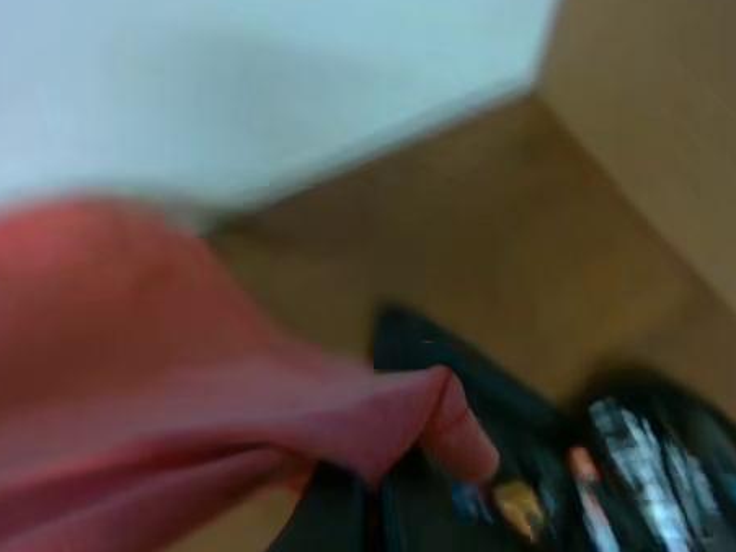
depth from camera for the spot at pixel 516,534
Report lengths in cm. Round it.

44 centimetres

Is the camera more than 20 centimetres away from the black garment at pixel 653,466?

yep

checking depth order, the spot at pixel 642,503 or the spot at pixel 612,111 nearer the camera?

the spot at pixel 642,503

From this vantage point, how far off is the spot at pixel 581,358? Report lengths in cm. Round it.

52 centimetres

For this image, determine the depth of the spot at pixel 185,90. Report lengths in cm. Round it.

44 centimetres

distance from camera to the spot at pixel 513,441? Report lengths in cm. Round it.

47 centimetres

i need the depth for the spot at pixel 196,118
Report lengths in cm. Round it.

47 centimetres

